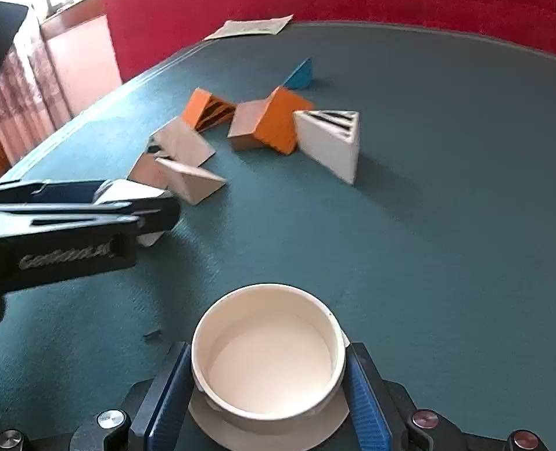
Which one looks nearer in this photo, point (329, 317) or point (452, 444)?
point (452, 444)

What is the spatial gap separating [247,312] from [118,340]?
7.3 cm

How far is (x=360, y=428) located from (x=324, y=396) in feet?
0.05

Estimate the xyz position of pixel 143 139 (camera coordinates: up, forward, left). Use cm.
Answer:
(8.0, 30.5, 12.1)

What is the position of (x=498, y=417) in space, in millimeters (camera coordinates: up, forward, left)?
(-67, 99, -81)

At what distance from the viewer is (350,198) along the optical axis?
7.85 inches

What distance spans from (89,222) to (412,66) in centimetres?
37.0

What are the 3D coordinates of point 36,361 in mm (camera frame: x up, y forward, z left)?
(-67, 143, 123)

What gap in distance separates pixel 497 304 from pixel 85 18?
1849 millimetres

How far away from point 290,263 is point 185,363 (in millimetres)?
81

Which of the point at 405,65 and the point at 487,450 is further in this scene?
the point at 405,65

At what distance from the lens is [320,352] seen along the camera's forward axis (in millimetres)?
114

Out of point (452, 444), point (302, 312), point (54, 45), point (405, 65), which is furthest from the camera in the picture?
point (54, 45)

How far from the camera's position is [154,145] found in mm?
245

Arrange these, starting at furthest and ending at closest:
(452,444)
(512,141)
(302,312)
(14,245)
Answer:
(512,141)
(302,312)
(14,245)
(452,444)

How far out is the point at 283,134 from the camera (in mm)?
239

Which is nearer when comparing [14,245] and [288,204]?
[14,245]

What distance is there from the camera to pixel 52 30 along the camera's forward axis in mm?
1421

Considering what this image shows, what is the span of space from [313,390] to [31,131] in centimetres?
226.0

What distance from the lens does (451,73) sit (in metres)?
0.34

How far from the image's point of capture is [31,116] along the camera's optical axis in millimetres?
1648

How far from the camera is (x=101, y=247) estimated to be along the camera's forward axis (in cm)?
11.5

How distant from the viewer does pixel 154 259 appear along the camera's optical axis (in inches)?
7.31
